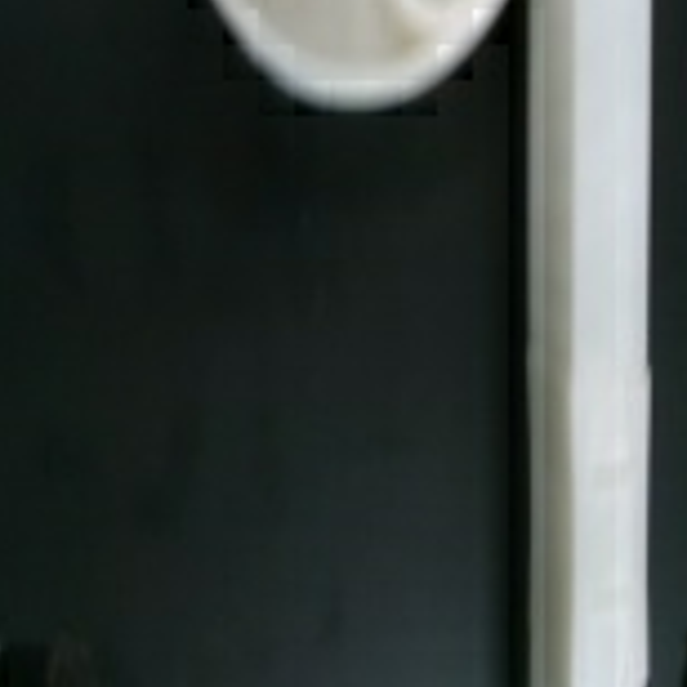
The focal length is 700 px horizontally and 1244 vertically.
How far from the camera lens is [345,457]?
211 mm

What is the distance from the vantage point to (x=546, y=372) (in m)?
0.203

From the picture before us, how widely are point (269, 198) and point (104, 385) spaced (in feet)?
0.182

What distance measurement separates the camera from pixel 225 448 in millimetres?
206

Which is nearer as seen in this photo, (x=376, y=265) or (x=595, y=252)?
(x=595, y=252)

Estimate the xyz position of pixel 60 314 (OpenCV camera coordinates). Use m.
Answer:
(-0.079, -0.005, 0.196)

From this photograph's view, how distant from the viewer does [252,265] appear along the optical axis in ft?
0.663

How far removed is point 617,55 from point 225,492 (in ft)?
0.415

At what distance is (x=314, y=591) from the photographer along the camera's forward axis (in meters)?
0.214

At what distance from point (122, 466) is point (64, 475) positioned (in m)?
0.016

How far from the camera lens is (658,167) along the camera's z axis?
0.706 ft

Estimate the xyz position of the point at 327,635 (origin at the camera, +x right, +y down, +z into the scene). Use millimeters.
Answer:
(-5, 50, 216)

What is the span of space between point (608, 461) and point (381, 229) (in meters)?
0.072

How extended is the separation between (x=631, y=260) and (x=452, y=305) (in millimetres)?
50

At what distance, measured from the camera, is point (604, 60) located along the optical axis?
0.179 meters

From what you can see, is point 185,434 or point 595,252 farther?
point 185,434

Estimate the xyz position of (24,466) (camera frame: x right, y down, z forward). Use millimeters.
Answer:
(-90, 19, 198)

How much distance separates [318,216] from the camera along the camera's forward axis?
0.668 feet

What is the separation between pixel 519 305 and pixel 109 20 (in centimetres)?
12.7

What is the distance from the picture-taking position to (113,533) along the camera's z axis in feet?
0.668

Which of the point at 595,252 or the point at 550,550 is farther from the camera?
the point at 550,550
